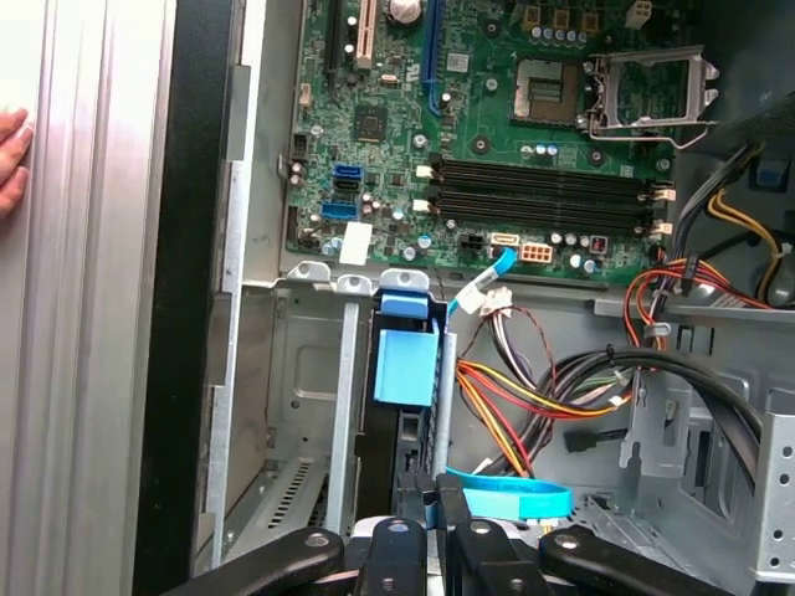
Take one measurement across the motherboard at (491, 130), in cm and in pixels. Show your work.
True size ~ 23.9 cm
Opposite edges: (295, 116), (679, 144)
Apparent size = sqrt((679 - 295)**2 + (144 - 116)**2) = 385 px
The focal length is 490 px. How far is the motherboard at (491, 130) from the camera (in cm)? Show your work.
Depth = focal length * true size / apparent size = 490 * 23.9 / 385 = 30.4 cm
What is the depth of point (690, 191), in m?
0.325
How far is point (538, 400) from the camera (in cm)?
25.6
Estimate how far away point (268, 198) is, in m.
0.285
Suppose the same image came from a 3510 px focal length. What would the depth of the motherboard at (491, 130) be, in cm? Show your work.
Depth = focal length * true size / apparent size = 3510 * 23.9 / 385 = 217.9 cm
